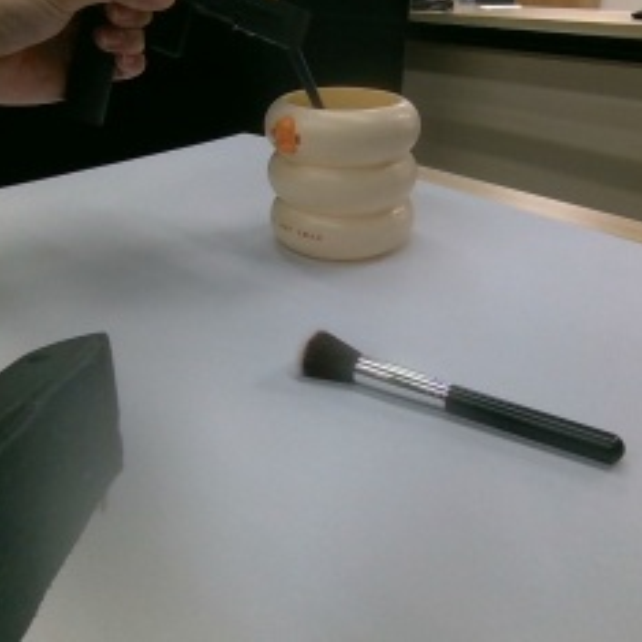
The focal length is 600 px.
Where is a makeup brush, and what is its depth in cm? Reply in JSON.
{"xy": [334, 361], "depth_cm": 28.2}
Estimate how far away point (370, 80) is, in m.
1.399
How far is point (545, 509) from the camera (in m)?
0.219
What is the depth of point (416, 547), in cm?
20.4
